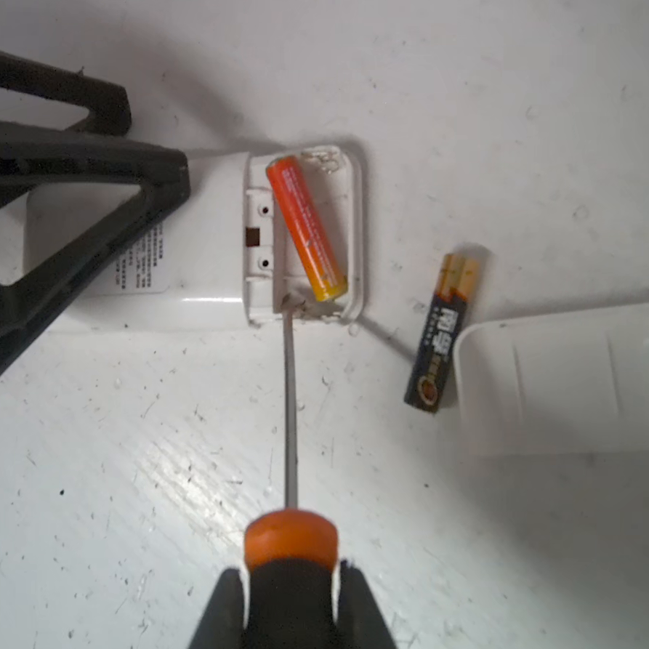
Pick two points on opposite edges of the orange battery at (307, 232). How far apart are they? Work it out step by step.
Physical size ≈ 4.4 cm
Opposite edges: (278, 158), (334, 298)
Size in pixels = √((334 - 278)² + (298 - 158)²) = 151 px
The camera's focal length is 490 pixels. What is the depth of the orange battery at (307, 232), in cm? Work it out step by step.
Distance from the camera = focal length · physical size / size in pixels = 490 · 4.4 / 151 = 14.3 cm
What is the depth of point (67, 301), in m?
0.142
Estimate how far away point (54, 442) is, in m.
0.192
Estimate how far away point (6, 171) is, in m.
0.118
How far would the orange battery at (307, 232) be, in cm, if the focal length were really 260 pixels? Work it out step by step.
Distance from the camera = focal length · physical size / size in pixels = 260 · 4.4 / 151 = 7.6 cm
